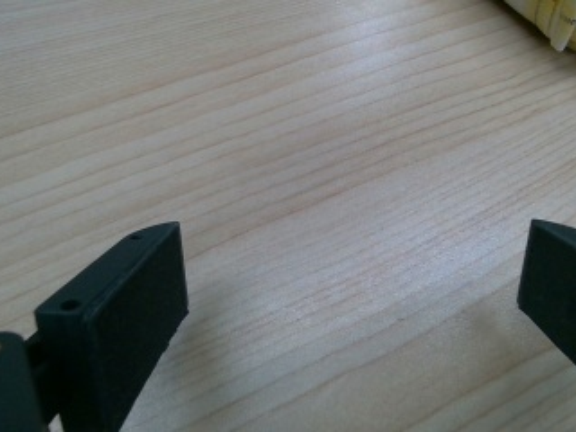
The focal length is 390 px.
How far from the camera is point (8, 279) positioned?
0.117m

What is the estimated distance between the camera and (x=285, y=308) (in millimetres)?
108

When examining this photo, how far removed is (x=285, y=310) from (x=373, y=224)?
0.038m

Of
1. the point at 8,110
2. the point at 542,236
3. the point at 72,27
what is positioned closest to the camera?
the point at 542,236

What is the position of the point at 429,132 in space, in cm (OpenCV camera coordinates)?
(5.1, -3.0, 13.7)

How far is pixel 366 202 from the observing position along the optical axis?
124mm

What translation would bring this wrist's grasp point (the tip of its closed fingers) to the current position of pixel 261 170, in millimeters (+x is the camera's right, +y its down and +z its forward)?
(-25, -23, 19)

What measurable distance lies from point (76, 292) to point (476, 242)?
4.09 inches

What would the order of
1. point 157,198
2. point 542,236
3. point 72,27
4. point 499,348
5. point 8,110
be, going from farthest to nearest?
point 72,27 → point 8,110 → point 157,198 → point 499,348 → point 542,236

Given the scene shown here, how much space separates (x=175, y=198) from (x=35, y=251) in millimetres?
43

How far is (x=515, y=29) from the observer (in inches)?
6.41

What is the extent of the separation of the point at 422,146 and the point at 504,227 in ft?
0.126

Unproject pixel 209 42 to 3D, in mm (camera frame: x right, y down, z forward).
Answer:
(-33, -73, 166)

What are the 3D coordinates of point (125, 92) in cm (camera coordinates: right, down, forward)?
(-6.2, -4.7, 15.3)

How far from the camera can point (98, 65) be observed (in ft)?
0.530

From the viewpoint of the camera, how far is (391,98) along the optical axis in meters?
0.146

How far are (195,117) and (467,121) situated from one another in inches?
3.91

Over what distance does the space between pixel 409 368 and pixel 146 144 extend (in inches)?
4.36

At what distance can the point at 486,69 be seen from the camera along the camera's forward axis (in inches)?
5.97

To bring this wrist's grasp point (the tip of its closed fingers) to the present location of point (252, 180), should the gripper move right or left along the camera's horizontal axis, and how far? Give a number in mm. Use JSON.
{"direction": "left", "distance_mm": 28}

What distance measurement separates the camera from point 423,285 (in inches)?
4.30

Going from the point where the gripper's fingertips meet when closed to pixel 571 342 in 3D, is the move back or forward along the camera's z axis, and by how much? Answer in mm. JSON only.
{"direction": "back", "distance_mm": 39}

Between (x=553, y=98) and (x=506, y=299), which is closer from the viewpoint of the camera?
(x=506, y=299)

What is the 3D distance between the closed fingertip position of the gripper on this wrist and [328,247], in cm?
0.6

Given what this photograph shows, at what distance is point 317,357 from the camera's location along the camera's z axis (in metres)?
0.101

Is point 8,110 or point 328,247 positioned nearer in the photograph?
point 328,247
